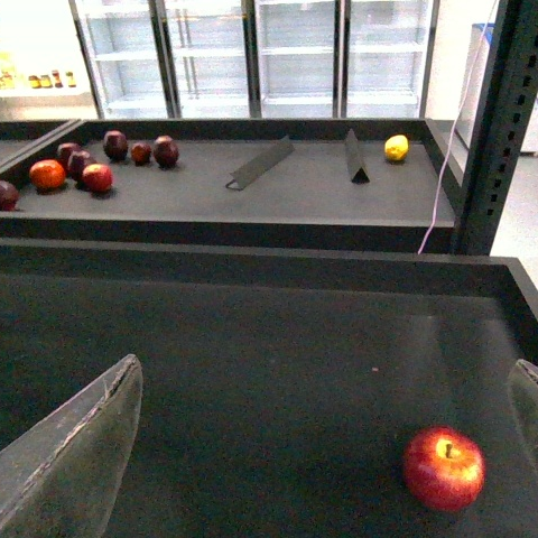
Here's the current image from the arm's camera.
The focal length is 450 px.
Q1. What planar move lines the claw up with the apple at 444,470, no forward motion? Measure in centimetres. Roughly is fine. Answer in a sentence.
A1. The sideways and vertical offset from the gripper's axis to the apple at 444,470 is 15 cm to the right and 32 cm down.

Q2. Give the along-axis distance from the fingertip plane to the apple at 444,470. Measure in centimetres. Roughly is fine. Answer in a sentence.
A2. The remaining forward travel before the fingers are even with the apple at 444,470 is 21 cm.

